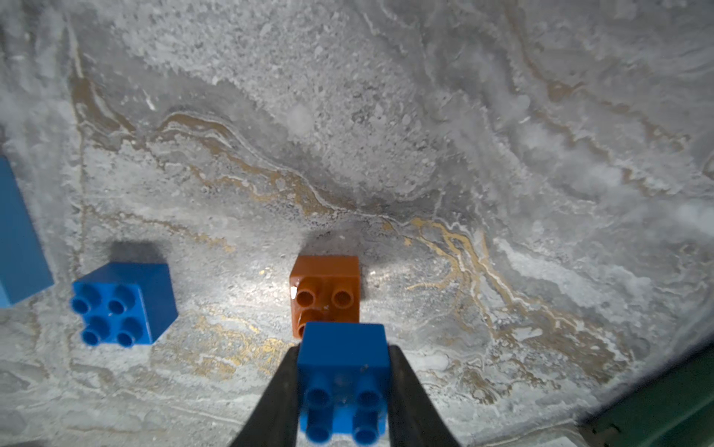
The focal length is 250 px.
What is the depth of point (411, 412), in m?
0.064
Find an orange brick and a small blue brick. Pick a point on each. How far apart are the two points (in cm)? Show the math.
Orange brick: at (324, 284), depth ≈ 11.1 cm
Small blue brick: at (341, 362), depth ≈ 8.0 cm
Difference across the image ≈ 1.8 cm
Depth difference = 11.1 - 8.0 = 3.1 cm
Straight-line distance = √(difference across the image² + depth difference²) = √(1.8² + 3.1²) = 3.6 cm
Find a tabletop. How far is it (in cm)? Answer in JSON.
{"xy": [386, 155], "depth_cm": 11.5}
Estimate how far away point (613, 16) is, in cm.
10.0
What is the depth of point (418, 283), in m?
0.133
